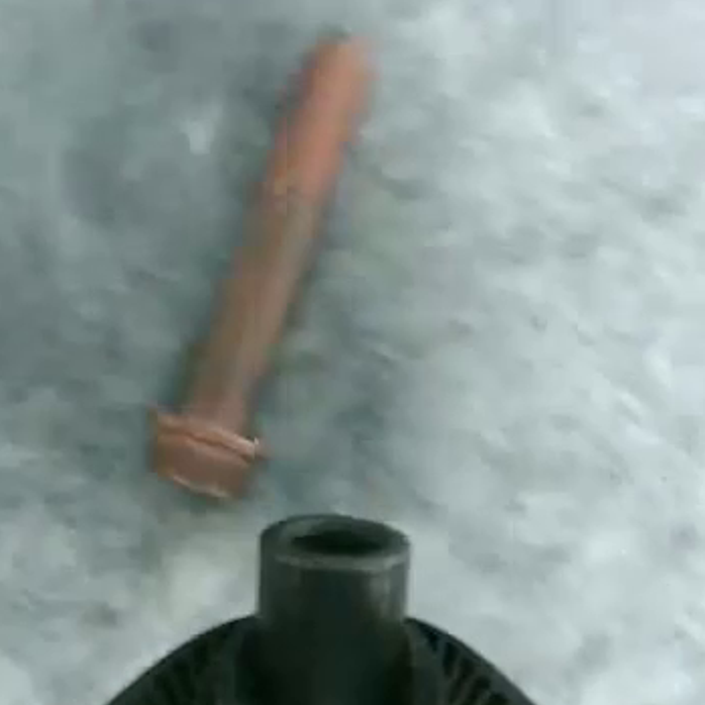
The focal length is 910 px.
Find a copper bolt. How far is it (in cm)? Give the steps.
Location: (261, 273)
Edge pixels: (193, 489), (330, 35)
Span in pixels = √((330 - 193)² + (489 - 35)²) = 474 px
Physical span ≈ 7.5 cm
Distance from the camera = focal length × physical span / span in pixels = 910 × 7.5 / 474 = 14.4 cm
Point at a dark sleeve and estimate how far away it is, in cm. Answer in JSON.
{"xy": [330, 594], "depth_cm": 10.7}
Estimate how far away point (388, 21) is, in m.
0.148
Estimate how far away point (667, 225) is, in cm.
15.6
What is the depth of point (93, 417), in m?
0.142
